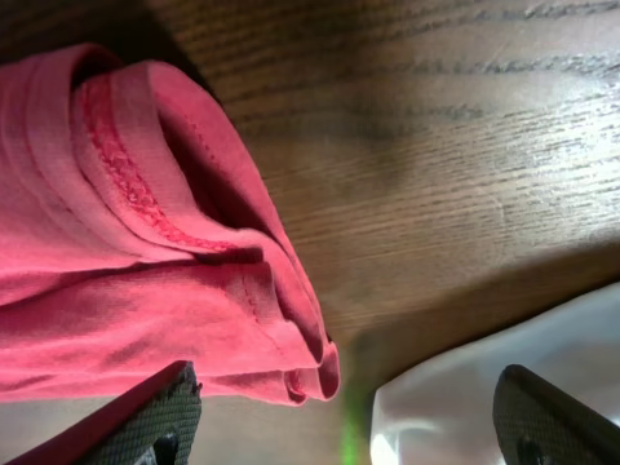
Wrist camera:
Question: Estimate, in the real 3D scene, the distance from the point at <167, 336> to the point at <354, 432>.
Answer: Straight line: 0.154 metres.

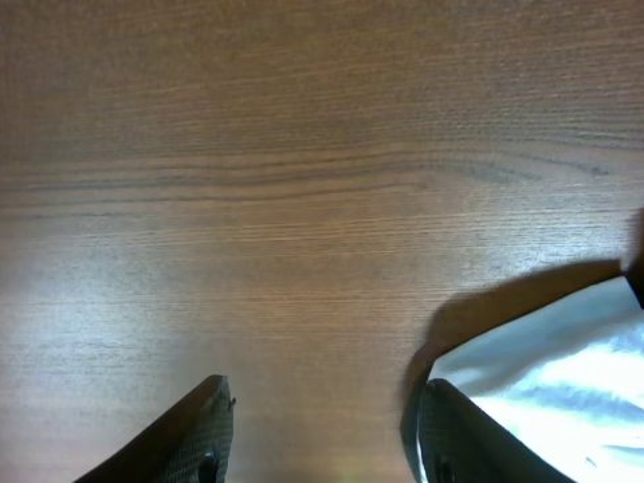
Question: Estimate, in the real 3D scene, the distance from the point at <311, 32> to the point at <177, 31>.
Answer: Straight line: 0.073 metres.

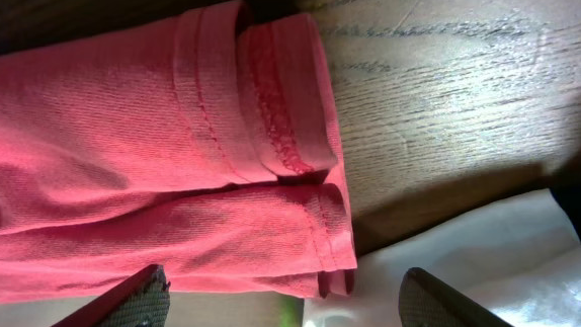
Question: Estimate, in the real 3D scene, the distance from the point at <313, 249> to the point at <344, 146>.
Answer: Straight line: 0.040 metres.

